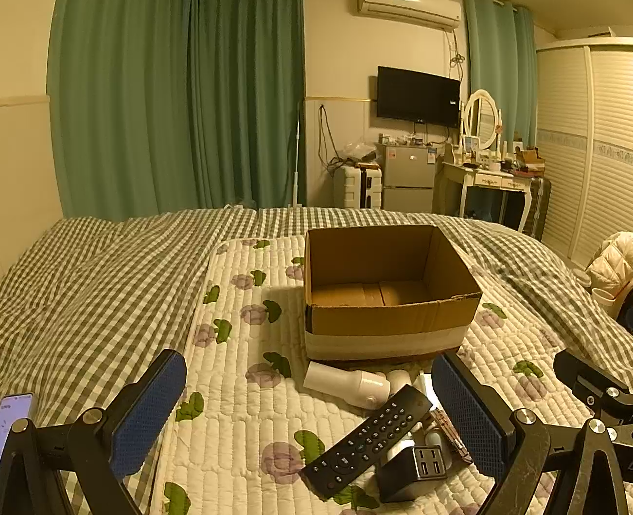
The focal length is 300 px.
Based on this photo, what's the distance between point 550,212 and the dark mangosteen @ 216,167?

I can't tell, because I don't see any dark mangosteen.

Find which of point 81,150 and the box @ 387,294 lies farther from the camera.

point 81,150

Where in the image do you see a remote, and how far from the camera (in meters)?

365,441, 0.252 metres

